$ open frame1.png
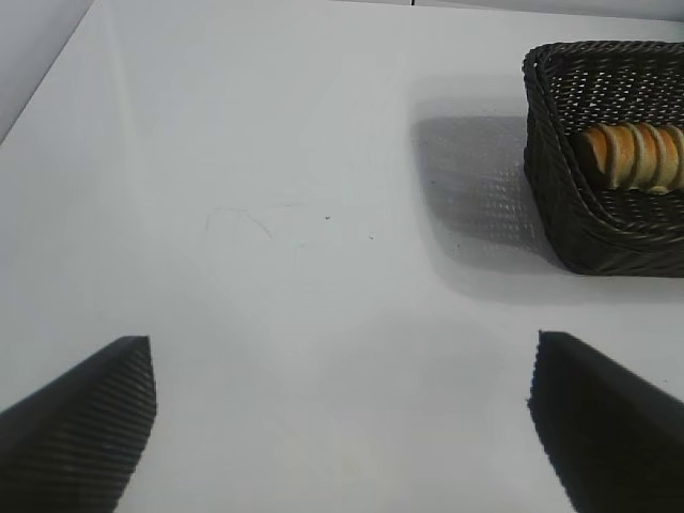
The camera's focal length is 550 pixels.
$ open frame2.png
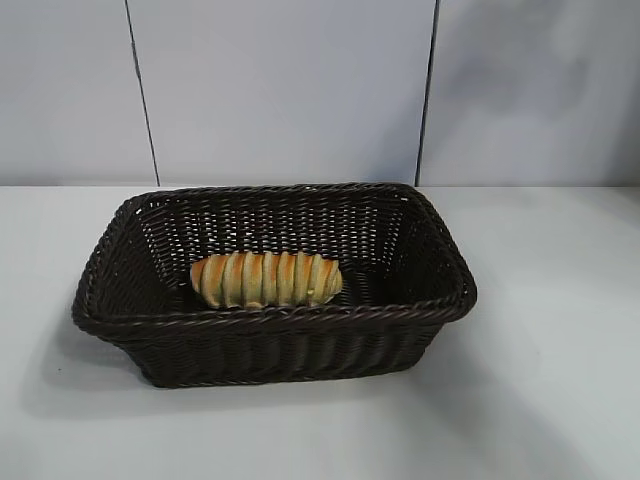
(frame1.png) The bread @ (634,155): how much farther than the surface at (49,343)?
8.6cm.

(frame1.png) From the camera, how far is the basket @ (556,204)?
44.5cm.

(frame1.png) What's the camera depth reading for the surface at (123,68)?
60.3cm.

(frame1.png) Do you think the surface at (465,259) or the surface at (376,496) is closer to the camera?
The surface at (376,496).

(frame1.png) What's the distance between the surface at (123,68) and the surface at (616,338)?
54.9cm.

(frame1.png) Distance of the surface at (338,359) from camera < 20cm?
No.

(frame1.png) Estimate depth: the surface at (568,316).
43.8cm.

